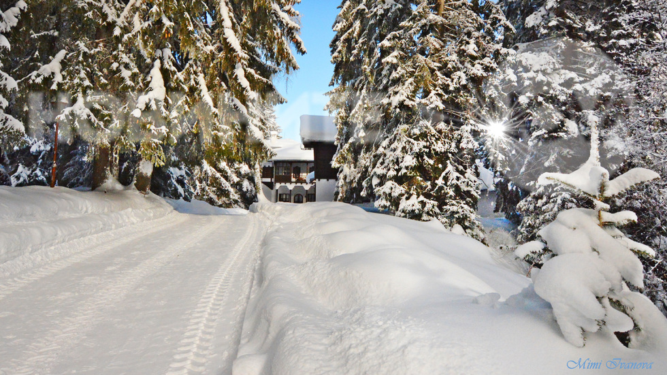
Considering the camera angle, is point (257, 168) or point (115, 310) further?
point (257, 168)

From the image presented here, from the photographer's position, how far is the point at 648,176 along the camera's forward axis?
216 cm

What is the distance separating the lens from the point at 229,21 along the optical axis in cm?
1022

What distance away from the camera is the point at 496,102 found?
1315 centimetres

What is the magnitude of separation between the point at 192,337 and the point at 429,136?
10542mm

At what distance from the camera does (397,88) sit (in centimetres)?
1203

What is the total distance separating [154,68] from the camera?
9.73m

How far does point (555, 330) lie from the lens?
2205 millimetres

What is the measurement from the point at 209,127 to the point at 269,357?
934 centimetres

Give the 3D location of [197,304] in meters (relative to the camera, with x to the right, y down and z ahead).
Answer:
(-1.59, 1.37, 3.77)

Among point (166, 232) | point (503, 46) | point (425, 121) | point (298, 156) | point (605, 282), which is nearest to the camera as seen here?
point (605, 282)

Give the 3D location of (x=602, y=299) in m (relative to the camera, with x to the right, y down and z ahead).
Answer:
(1.72, 0.71, 2.06)

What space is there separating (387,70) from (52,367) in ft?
43.1

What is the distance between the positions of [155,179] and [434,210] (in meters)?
14.2

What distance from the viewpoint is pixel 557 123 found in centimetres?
1169

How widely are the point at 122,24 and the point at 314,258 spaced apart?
29.2ft

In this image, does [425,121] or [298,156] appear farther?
[298,156]

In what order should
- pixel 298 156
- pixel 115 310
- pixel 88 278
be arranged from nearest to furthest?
pixel 115 310
pixel 88 278
pixel 298 156

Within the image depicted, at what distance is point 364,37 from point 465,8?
471 cm

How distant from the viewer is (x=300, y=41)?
1175 cm

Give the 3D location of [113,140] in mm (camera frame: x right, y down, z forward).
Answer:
(-6488, -1384, 9484)

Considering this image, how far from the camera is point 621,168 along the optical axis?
9.97 meters

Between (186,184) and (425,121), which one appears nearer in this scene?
(425,121)
